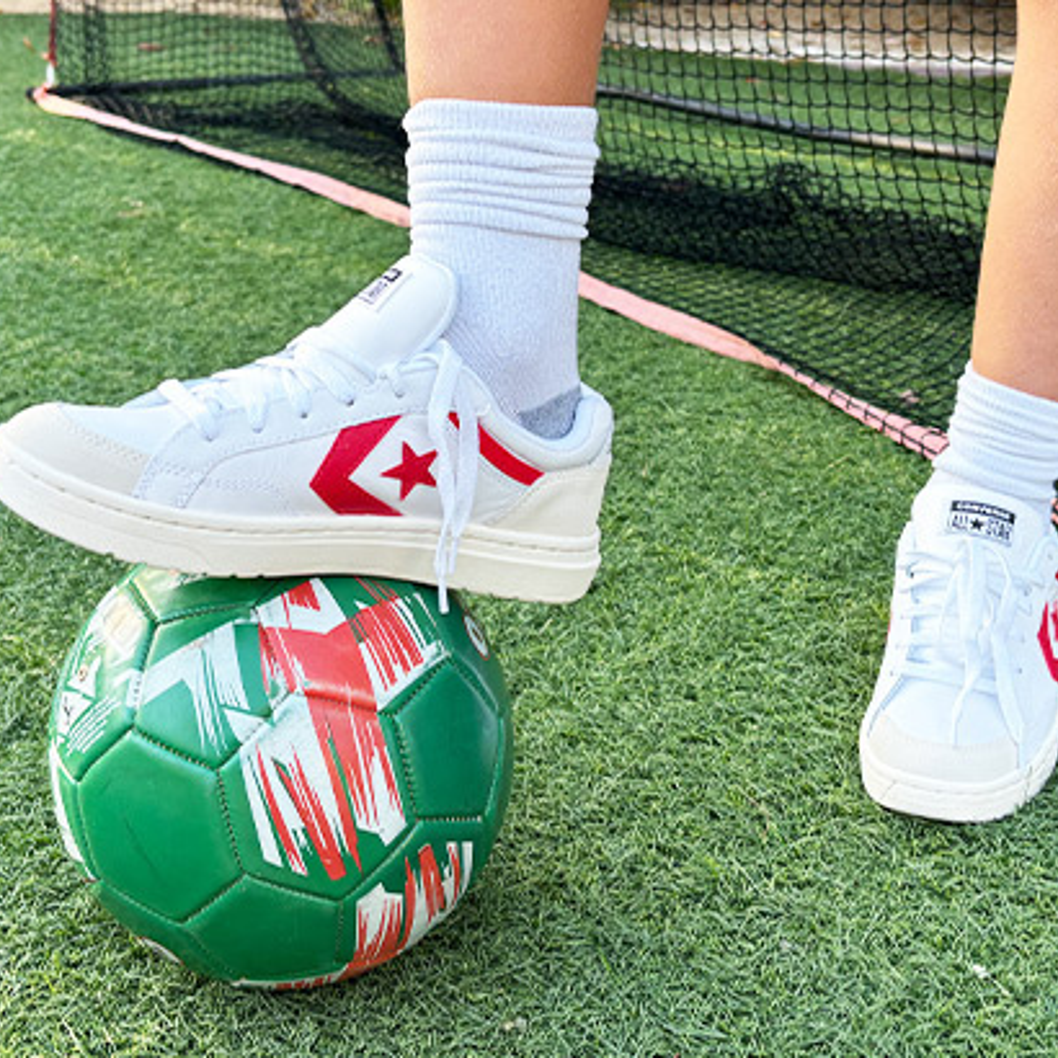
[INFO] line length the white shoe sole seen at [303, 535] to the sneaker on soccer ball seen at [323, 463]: 3.4 cm
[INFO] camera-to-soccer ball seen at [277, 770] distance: 81.3 cm
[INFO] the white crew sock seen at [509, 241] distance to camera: 89.8 cm
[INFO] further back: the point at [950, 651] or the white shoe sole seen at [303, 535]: the point at [950, 651]
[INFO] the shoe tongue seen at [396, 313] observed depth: 87.6 cm
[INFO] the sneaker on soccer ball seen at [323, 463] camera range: 85.7 cm
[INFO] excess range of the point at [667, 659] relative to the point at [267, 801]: 29.5 cm
